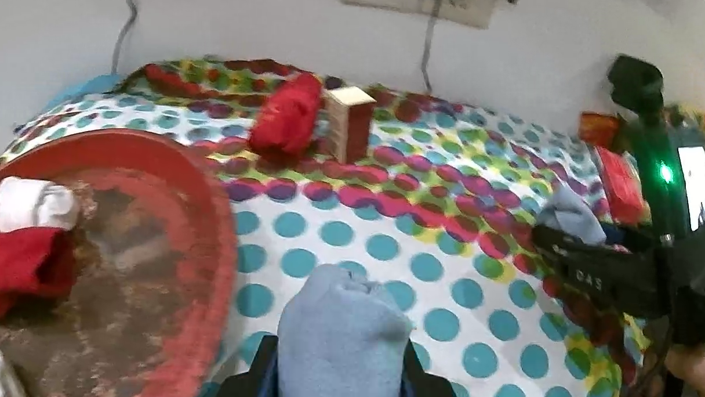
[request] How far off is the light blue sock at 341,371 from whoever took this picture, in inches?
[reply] Estimated at 3.5 inches.
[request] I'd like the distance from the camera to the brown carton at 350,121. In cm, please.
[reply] The brown carton at 350,121 sits about 27.5 centimeters away.
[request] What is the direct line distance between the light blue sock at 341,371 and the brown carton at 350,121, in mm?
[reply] That's roughly 231 millimeters.
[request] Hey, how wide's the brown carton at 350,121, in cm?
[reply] Maybe 3.5 centimeters.
